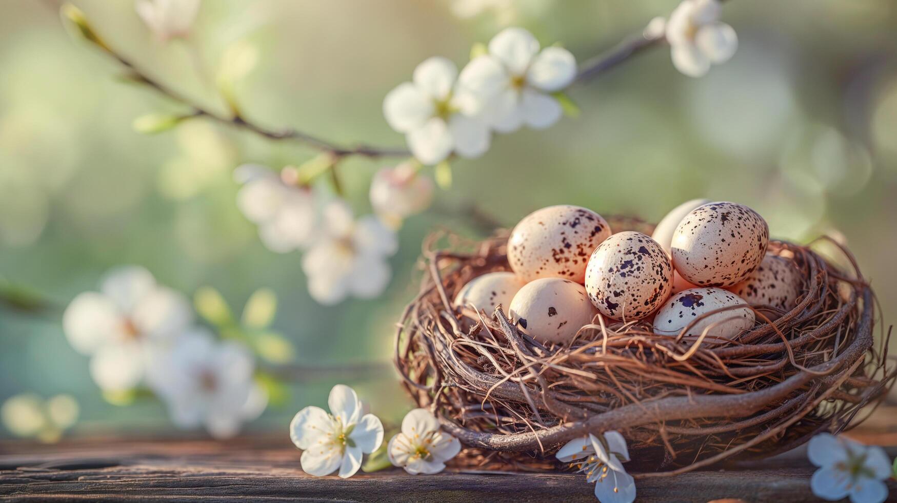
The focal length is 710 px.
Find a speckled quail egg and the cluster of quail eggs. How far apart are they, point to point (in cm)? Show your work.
Speckled quail egg: at (555, 243), depth ≈ 19.7 cm
Cluster of quail eggs: at (638, 272), depth ≈ 17.8 cm
Offset in the image plane ≈ 2.0 cm
Depth offset = 19.7 − 17.8 = 1.9 cm
Total distance = √(offset in the image plane² + depth offset²) = √(2.0² + 1.9²) = 2.8 cm
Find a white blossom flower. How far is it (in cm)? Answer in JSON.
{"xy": [124, 325], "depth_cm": 25.8}
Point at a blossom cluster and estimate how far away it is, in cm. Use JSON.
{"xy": [163, 352], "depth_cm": 25.9}
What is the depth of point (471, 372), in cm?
17.3
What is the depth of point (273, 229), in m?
0.247
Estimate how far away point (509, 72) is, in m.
0.213
